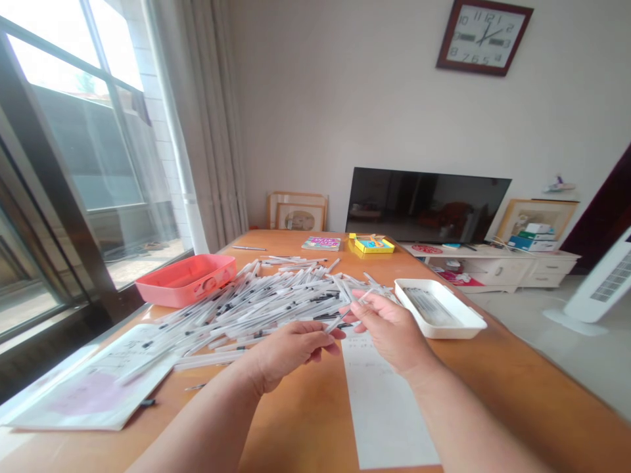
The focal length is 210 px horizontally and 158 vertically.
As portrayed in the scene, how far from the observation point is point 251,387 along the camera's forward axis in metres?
0.221

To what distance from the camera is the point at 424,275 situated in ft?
2.260

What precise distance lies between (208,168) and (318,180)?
79.2 cm

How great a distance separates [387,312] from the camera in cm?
27.9

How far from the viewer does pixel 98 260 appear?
2.687ft

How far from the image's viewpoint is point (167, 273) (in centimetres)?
57.4

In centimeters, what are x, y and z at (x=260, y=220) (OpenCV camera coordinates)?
(-49.4, -19.4, 196.3)

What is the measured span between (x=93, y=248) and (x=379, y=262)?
1029 mm

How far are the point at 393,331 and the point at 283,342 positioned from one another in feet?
0.450

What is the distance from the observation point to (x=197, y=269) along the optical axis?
657 millimetres

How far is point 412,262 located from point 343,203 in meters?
0.950

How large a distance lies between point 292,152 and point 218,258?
1174 mm

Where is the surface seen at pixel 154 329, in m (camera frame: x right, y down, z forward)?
(-0.305, 0.237, 0.422)

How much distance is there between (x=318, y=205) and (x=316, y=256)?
3.427ft

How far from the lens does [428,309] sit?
45.8 cm

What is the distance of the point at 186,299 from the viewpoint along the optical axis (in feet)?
1.598

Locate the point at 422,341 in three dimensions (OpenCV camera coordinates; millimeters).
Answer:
(130, 169, 238)

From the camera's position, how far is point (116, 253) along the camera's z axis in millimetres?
2825
